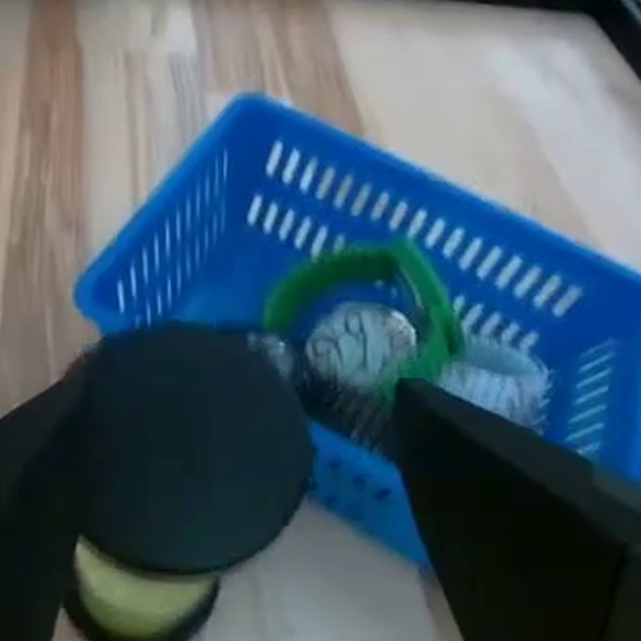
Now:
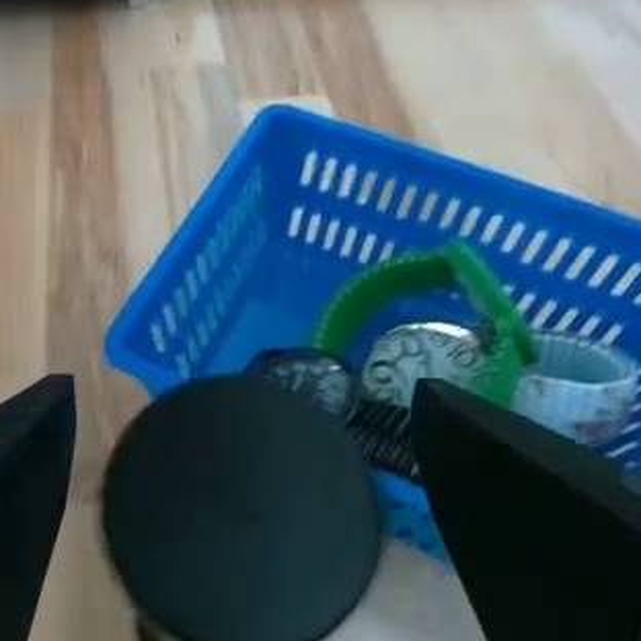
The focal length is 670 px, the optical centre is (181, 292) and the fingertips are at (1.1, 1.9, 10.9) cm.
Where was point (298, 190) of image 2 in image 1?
[263, 177]
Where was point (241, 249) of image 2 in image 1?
[204, 226]
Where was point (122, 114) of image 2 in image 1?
[93, 89]
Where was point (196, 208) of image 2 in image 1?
[166, 180]
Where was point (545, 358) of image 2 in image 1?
[470, 352]
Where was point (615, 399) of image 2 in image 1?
[526, 392]
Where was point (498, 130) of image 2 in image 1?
[444, 151]
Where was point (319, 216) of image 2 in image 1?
[277, 205]
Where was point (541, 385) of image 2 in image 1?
[463, 372]
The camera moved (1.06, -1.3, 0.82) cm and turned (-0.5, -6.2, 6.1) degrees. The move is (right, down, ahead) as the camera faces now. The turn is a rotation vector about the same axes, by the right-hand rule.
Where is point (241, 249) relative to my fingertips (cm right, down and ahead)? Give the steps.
In image 1: (204, 226)
Lens distortion: small
With the camera's turn undone = (204, 226) rotated by (0.5, 6.2, -6.1) degrees = (269, 213)
Disparity in y = 213 - 249 = -36 px
Pixels from centre = 213 - 292 = -79 px
Depth = (focal length * move down - pixels from centre * move ahead) / disparity = (670 * (-1.3) - (-79) * 0.82) / (-36) = (-871 - (-64.78)) / (-36) = -806.22 / (-36) = 22.4 cm
Right of the camera = (x - centre x) * depth / focal length = (241 - 181) * 22.4 / 670 = 2.0 cm
Down from the camera = (y - centre y) * depth / focal length = (249 - 292) * 22.4 / 670 = -1.4 cm
Offset = (right, down, depth) - fingertips = (2.0, -1.4, 22.4) - (1.1, 1.9, 10.9) = (0.9, -3.3, 11.5) cm
Is that point where the fingertips would close? no
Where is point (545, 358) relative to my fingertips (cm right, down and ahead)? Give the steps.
In image 1: (470, 352)
Lens distortion: small
With the camera's turn undone = (470, 352) rotated by (0.5, 6.2, -6.1) degrees = (565, 313)
Disparity in y = 313 - 358 = -45 px
Pixels from centre = 313 - 292 = 21 px
Depth = (focal length * move down - pixels from centre * move ahead) / disparity = (670 * (-1.3) - 21 * 0.82) / (-45) = (-871 - 17.22) / (-45) = -888.22 / (-45) = 19.7 cm
Right of the camera = (x - centre x) * depth / focal length = (545 - 181) * 19.7 / 670 = 10.7 cm
Down from the camera = (y - centre y) * depth / focal length = (358 - 292) * 19.7 / 670 = 1.9 cm
Offset = (right, down, depth) - fingertips = (10.7, 1.9, 19.7) - (1.1, 1.9, 10.9) = (9.6, 0.0, 8.8) cm
Is that point where the fingertips would close? no
